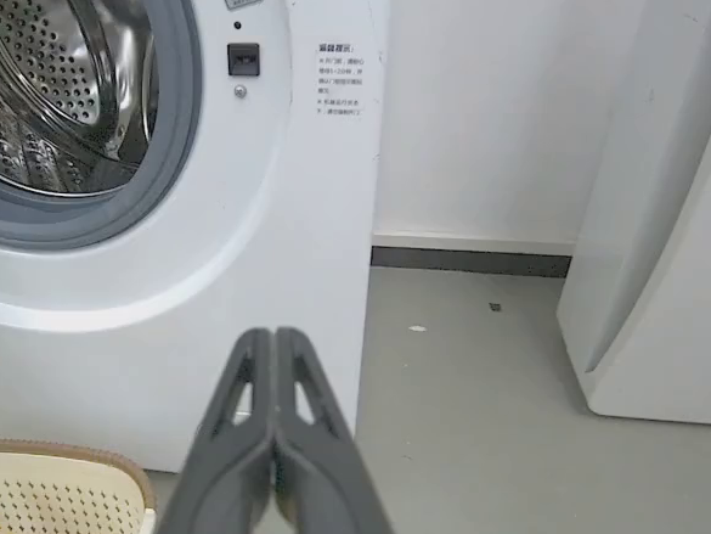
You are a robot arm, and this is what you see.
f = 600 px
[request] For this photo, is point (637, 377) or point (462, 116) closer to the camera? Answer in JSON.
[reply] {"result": "point (637, 377)"}
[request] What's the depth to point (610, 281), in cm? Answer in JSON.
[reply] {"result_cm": 76.4}
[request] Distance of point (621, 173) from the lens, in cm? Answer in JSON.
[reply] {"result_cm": 75.7}
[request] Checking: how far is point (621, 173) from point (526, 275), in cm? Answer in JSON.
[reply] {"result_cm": 36.5}
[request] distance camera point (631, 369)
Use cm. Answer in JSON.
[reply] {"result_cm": 75.9}
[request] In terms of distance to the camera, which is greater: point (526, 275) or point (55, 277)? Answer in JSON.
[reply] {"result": "point (526, 275)"}
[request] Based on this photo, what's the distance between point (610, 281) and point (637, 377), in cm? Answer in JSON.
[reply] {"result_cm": 12.1}
